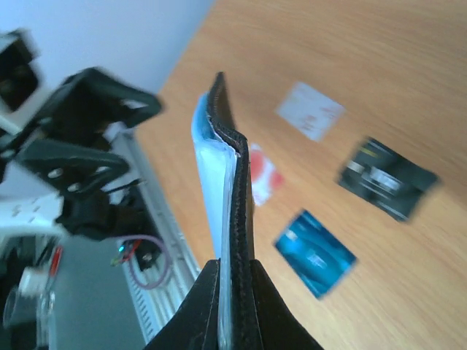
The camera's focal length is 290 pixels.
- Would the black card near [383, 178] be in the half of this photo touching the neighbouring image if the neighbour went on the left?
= no
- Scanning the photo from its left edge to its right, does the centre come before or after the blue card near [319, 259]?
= before
